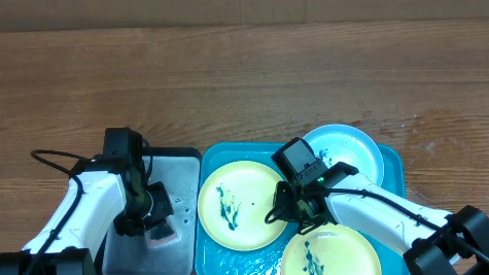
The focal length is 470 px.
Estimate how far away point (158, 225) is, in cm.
82.2
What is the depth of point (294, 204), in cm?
79.1
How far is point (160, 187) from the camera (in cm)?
81.9
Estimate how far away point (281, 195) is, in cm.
83.0
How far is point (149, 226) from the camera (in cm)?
81.0
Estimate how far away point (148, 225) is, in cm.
80.6
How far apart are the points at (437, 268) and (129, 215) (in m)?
0.48
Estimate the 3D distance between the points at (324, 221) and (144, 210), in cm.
31.3
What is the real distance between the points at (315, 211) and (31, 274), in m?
0.37
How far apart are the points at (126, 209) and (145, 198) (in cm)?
4.4
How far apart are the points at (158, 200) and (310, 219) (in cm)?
26.9
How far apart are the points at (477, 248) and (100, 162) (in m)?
0.48
